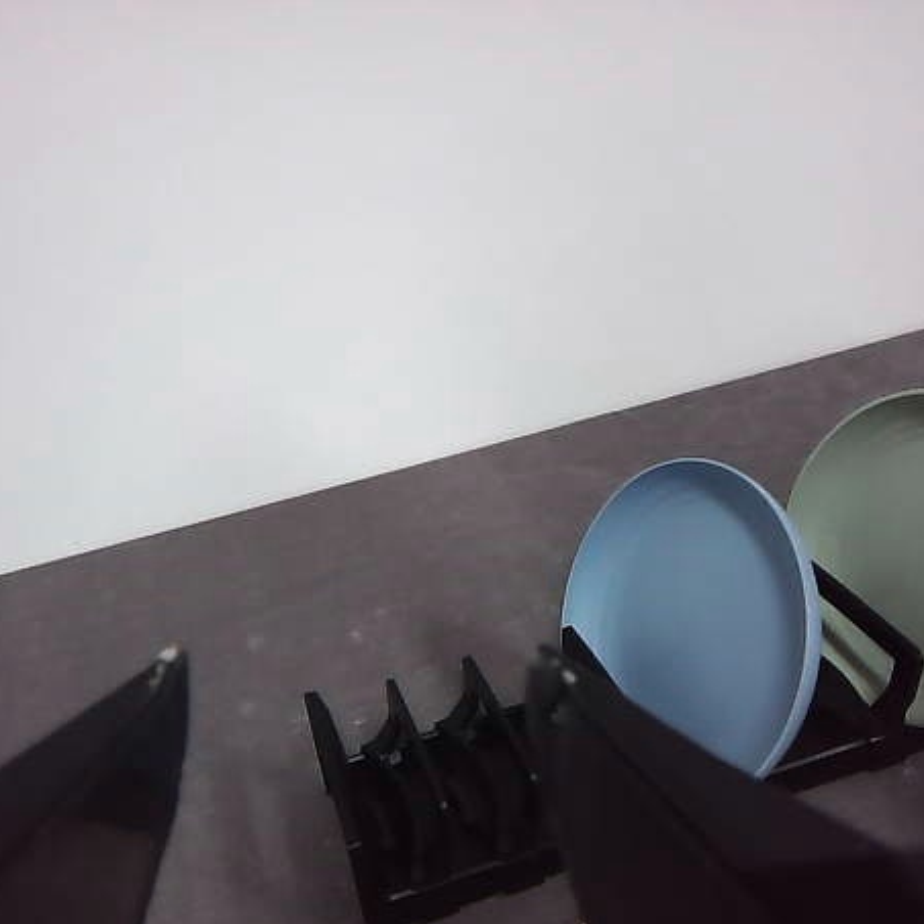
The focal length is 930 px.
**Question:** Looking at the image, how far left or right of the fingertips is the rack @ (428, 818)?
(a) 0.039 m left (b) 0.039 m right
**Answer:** (b) 0.039 m right

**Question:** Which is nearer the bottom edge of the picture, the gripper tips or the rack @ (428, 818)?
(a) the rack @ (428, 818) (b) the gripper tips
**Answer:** (a) the rack @ (428, 818)

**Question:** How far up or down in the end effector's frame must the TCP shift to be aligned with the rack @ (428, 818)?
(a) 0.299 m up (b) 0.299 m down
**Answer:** (b) 0.299 m down

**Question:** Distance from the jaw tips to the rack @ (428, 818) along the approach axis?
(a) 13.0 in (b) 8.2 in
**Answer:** (a) 13.0 in

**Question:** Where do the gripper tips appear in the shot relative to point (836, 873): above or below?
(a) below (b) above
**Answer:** (b) above

